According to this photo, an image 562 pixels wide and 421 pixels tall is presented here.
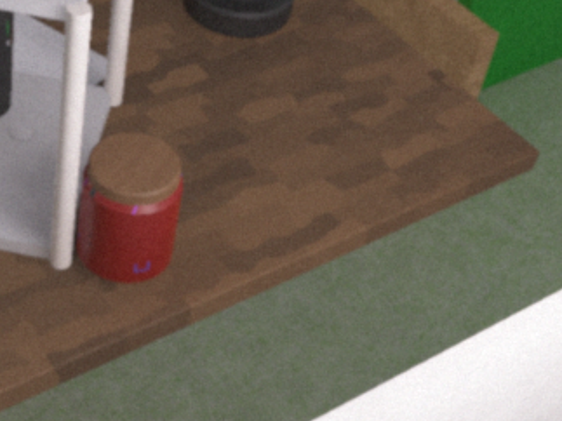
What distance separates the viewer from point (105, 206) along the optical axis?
1.099 m

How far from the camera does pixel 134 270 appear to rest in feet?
3.769

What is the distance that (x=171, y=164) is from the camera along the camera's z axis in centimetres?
112.2

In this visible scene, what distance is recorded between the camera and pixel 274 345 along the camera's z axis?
2.335 metres

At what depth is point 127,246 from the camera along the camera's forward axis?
112.5 cm

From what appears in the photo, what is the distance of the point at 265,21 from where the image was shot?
144.9cm
